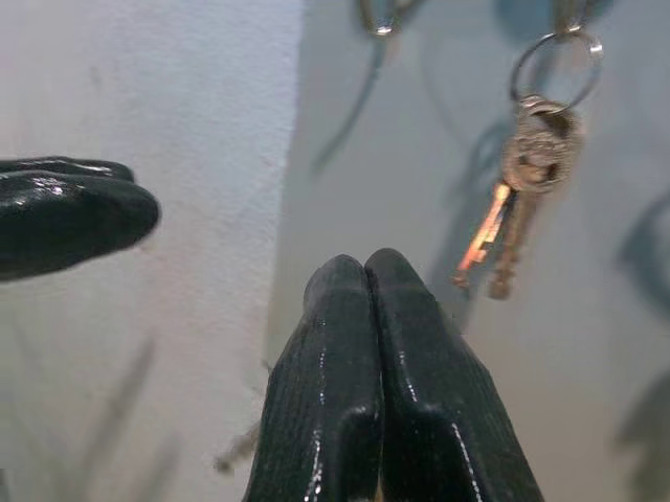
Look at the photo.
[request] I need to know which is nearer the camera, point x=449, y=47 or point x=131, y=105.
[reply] point x=449, y=47
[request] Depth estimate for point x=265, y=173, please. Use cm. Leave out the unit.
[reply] 20.1
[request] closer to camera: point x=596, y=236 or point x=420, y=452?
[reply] point x=420, y=452
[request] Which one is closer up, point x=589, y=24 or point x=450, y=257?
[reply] point x=589, y=24
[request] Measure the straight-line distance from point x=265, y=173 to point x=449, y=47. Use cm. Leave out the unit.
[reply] 10.2
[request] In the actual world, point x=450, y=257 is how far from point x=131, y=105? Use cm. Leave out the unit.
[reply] 25.1
